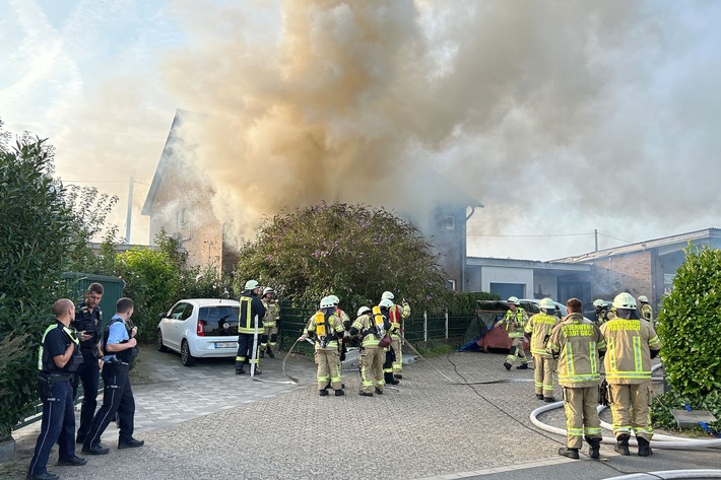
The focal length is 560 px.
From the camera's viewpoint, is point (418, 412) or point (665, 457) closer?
point (665, 457)

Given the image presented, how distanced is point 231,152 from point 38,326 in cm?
1197

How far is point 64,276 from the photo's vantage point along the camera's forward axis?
6223 mm

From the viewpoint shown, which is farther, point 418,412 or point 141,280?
point 141,280

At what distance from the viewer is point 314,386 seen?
392 inches

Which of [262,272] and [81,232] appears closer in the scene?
[81,232]

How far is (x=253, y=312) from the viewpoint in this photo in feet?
35.9

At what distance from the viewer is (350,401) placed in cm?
866

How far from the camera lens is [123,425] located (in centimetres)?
579

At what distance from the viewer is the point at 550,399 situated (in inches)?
352

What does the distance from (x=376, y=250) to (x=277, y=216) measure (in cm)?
385

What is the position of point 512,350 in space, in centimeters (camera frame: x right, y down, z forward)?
(338, 246, 1238)

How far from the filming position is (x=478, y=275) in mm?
23766

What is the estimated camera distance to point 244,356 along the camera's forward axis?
11.0 metres

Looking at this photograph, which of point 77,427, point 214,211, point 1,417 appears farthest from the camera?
point 214,211

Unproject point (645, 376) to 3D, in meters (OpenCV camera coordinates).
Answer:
(3.05, 1.47, 5.97)

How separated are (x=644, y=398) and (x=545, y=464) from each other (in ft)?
4.62

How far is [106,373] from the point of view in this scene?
5758mm

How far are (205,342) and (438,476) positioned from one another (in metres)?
7.42

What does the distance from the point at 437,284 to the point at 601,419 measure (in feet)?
24.5

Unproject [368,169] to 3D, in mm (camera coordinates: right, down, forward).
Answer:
(224, -2063, 16391)

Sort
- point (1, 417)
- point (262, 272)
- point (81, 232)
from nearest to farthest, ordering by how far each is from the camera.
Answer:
1. point (1, 417)
2. point (81, 232)
3. point (262, 272)

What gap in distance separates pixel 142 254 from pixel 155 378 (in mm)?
4836
